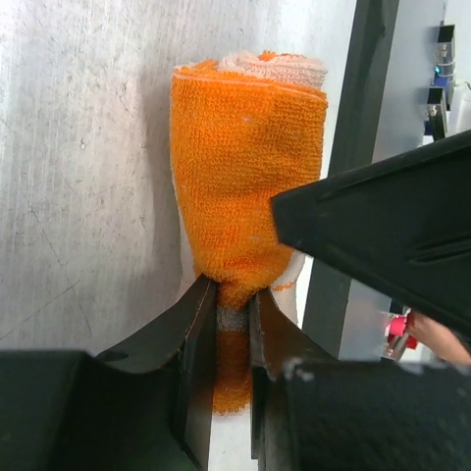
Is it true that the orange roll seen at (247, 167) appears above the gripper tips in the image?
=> Yes
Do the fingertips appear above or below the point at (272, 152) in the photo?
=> Below
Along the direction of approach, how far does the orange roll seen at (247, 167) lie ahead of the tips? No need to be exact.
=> Approximately 1 centimetre
